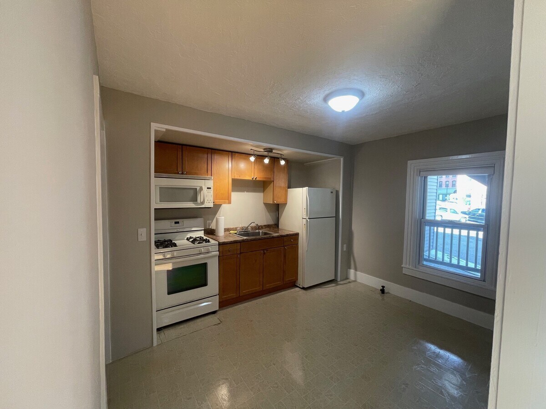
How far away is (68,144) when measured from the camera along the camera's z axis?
1.95ft

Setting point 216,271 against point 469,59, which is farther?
point 216,271

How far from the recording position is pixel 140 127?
2.11 m

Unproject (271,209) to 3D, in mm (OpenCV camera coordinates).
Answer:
(-21, 98, 4172)

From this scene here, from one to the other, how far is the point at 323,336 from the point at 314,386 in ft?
2.14

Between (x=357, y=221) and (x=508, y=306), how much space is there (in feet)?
11.7

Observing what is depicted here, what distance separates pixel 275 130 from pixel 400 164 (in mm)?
1986

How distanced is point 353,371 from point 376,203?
2.51m

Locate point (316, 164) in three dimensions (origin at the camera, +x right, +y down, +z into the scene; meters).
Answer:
(0.86, -0.78, 4.34)

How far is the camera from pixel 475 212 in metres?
2.74

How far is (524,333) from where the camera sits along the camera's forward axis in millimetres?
520

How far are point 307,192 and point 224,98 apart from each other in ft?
6.19

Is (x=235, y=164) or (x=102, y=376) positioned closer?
(x=102, y=376)

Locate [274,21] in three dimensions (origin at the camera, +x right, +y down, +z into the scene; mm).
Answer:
(9, -1003, 1211)

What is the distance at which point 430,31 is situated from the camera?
1.25 m

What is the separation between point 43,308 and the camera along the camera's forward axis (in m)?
0.37

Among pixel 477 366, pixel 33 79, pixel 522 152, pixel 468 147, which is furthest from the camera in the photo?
pixel 468 147

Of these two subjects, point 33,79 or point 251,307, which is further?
point 251,307

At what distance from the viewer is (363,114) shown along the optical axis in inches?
98.0

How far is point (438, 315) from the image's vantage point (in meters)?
2.90

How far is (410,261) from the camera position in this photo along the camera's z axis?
3295 millimetres

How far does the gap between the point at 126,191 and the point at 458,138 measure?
385 cm

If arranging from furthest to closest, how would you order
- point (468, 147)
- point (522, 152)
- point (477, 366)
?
1. point (468, 147)
2. point (477, 366)
3. point (522, 152)
